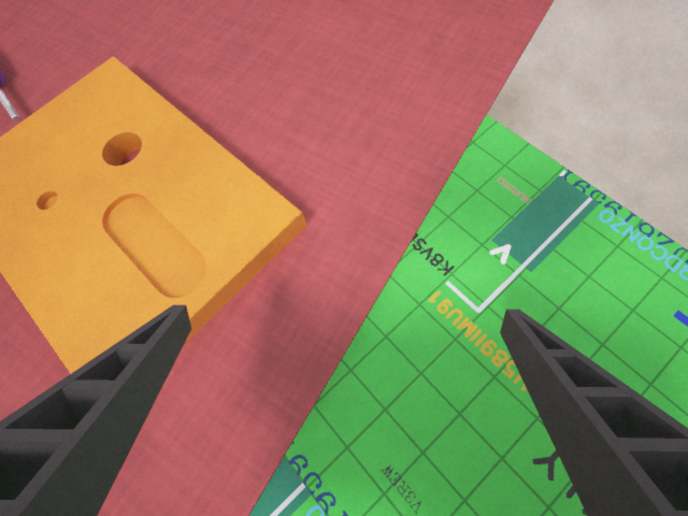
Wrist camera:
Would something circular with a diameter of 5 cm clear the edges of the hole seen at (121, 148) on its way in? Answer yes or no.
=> No.
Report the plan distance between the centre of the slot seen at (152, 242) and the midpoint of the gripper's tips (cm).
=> 10 cm.
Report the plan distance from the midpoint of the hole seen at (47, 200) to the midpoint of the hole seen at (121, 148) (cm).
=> 4 cm.
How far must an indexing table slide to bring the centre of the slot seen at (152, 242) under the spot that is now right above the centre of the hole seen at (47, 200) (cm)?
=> 6 cm.
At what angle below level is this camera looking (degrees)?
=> 68°.
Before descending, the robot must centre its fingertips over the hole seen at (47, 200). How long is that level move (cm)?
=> 16 cm.
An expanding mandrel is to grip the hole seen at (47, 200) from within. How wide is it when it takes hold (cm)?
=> 1 cm.
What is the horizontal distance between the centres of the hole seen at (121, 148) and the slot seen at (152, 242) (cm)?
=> 6 cm.
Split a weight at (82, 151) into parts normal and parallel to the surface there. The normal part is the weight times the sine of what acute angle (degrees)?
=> 90°.
